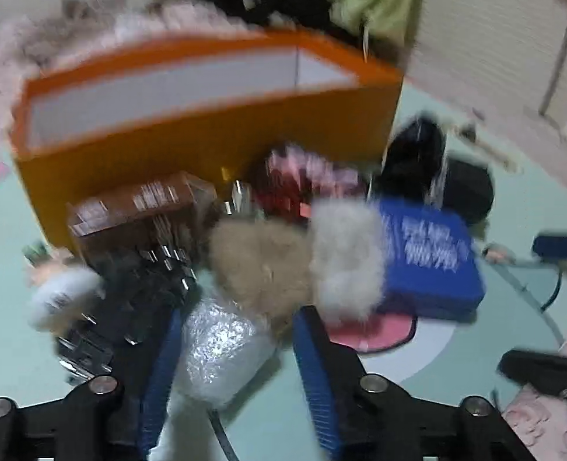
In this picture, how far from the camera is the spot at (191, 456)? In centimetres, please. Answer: 11.2 centimetres.
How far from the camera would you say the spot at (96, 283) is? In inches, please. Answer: 5.1 inches.
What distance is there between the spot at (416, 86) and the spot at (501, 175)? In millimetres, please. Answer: 962 millimetres.
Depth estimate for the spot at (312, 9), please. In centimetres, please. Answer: 112.3 centimetres.
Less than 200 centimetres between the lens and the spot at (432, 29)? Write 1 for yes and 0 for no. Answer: 1
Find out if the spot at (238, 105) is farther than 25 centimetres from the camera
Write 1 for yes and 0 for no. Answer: 0
